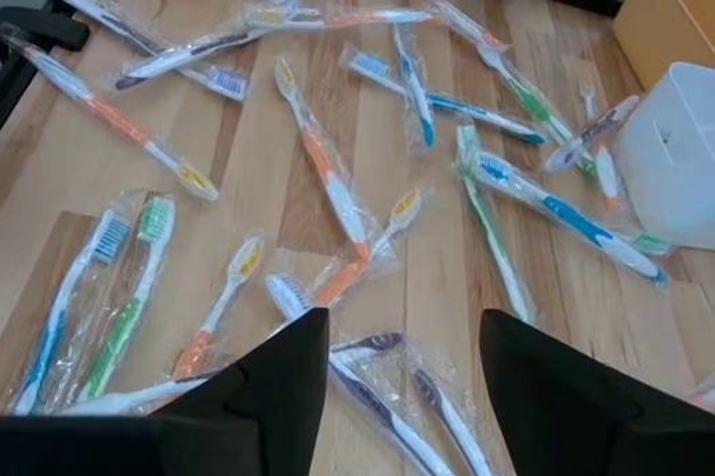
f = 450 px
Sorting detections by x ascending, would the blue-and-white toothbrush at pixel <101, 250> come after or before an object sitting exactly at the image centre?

before

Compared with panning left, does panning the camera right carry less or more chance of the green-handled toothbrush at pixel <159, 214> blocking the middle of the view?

less

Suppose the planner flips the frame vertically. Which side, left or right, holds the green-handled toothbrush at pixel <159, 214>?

left

